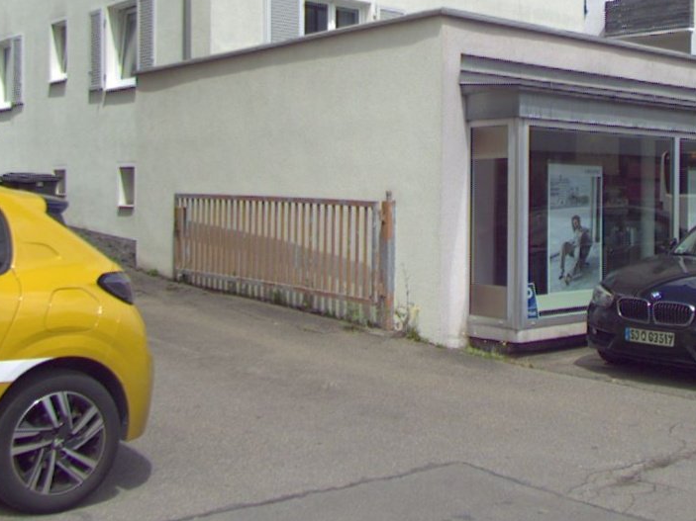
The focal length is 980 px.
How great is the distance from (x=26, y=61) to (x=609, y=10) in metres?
15.7

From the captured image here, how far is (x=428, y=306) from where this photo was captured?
30.9 ft

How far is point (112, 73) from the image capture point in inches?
665

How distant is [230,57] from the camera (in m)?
11.9

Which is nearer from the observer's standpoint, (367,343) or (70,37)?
(367,343)

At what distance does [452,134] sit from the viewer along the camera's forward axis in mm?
9253

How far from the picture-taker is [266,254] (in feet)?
37.7

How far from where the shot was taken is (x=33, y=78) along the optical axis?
19.2m

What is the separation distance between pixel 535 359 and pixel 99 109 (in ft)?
35.1

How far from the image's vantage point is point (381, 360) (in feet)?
27.6

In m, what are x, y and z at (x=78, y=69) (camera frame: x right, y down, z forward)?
(-4.85, -3.31, 17.68)

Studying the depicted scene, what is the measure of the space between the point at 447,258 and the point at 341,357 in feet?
5.12

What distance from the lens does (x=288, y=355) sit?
8407 millimetres

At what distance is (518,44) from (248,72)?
3469 mm

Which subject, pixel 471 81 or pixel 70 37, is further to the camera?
pixel 70 37

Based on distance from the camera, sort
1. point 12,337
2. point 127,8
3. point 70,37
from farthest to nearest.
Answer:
1. point 70,37
2. point 127,8
3. point 12,337

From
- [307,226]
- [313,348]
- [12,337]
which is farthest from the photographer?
[307,226]

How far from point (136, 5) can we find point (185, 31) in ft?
6.22

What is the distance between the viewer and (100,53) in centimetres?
1682

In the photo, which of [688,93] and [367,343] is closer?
[367,343]

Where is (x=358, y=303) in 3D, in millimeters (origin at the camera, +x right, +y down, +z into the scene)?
(115, 411, 10146)

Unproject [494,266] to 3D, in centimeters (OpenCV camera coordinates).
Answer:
(156, 6, 1042)

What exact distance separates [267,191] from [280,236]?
1.84 feet
